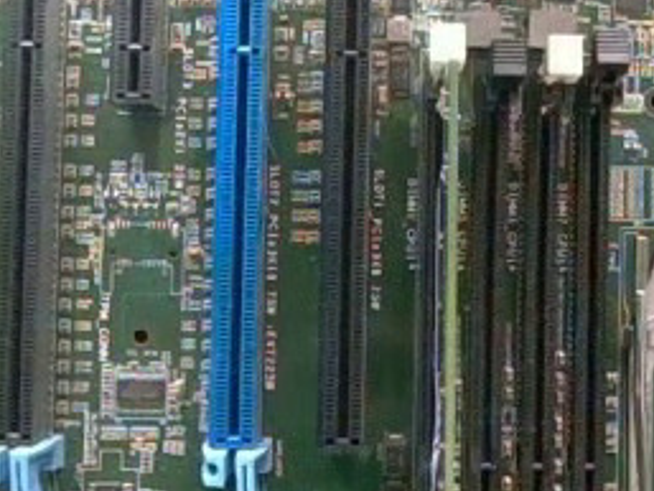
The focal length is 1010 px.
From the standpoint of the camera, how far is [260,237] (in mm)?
196

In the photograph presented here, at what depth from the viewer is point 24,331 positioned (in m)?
0.20

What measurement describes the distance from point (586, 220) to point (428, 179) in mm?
33

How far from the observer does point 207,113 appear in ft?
0.67

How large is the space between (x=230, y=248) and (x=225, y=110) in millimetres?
27

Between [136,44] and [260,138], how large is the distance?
30 millimetres

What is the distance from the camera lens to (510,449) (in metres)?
0.20

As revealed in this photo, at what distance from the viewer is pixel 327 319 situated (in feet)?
0.65

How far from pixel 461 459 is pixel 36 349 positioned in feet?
0.28

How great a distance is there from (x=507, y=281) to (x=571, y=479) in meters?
0.04

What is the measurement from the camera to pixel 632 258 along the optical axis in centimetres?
20.0

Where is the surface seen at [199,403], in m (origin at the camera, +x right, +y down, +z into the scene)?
(-0.025, 0.031, 0.202)

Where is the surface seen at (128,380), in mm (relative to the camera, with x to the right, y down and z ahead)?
(-39, 27, 202)

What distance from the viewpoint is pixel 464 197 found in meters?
0.20

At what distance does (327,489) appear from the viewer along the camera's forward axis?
0.659 feet

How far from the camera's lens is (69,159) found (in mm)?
203

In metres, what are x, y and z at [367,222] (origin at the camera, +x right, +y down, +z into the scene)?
(0.008, -0.005, 0.199)
